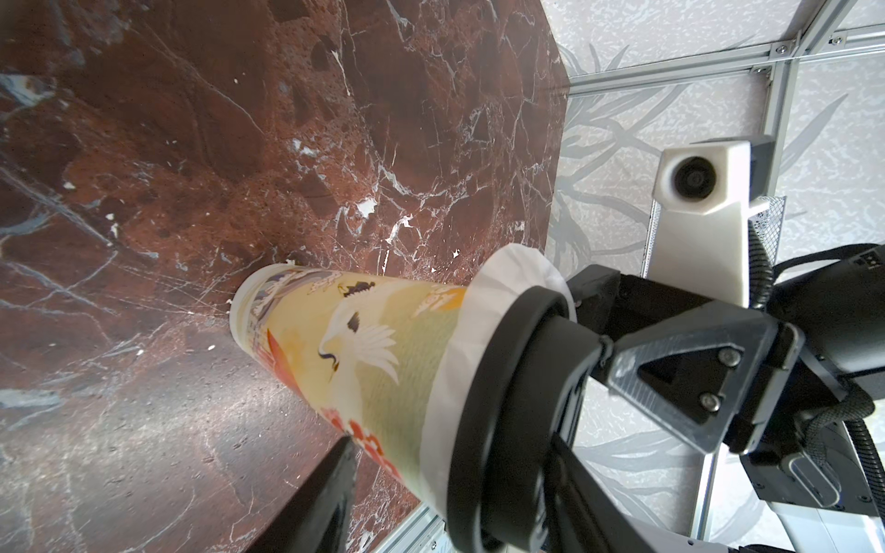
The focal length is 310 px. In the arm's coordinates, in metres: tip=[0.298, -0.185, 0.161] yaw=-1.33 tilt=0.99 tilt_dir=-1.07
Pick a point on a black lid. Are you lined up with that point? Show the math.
Black lid: at (518, 408)
Where the gripper would land if it went straight down: (268, 355)
Error right in the image ≈ 0.001 m
Error up in the image ≈ 0.022 m (as if seen from straight overhead; perspective puts the point's pixel below the landing spot)
Image right, in the arm's axes = (cos(yaw), sin(yaw)) = (cos(-1.33), sin(-1.33)) = (0.238, -0.971)
Image up, in the arm's axes = (-sin(yaw), cos(yaw)) = (0.971, 0.238)
Move = error right * image right + error up * image up = 0.001 * (0.238, -0.971) + 0.022 * (0.971, 0.238) = (0.022, 0.004) m
Goal = tip + move = (0.298, -0.185) + (0.022, 0.004) = (0.320, -0.181) m
Distance to move = sqrt(0.022^2 + 0.004^2) = 0.022 m
Lined up (within 0.02 m)? 0.022 >= 0.02, so no
